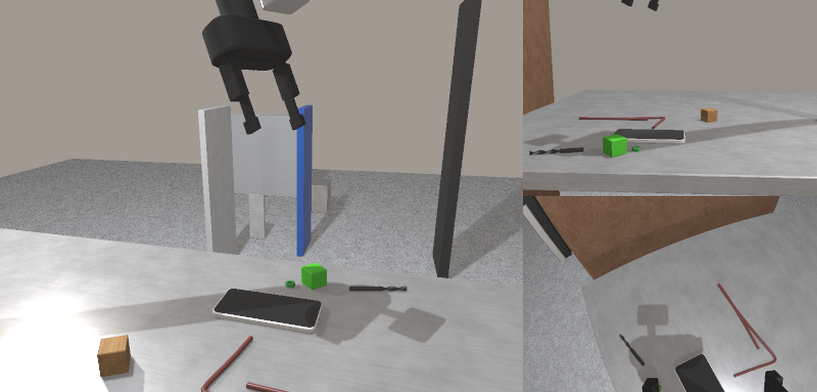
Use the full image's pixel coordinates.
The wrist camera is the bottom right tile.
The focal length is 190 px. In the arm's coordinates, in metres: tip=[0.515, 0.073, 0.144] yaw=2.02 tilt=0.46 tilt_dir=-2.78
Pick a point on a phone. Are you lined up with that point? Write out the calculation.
Phone: pixel (704, 390)
Where the gripper would land: (697, 386)
Offset right in the picture ≈ 0.013 m
Offset up in the picture ≈ -0.010 m
Picture right, in the arm's axes = (cos(yaw), sin(yaw)) = (cos(2.02), sin(2.02)) = (-0.434, 0.901)
Picture up, in the arm's axes = (-sin(yaw), cos(yaw)) = (-0.901, -0.434)
Move = offset right × picture right + offset up × picture up = 0.013 × (-0.434, 0.901) + (-0.010) × (-0.901, -0.434) = (0.003, 0.016) m
Goal = tip + move = (0.515, 0.073) + (0.003, 0.016) = (0.518, 0.089) m
Length of the move = √(0.003² + 0.016²) = 0.016 m
Lined up (within 0.02 m)? 0.016 < 0.02, so yes
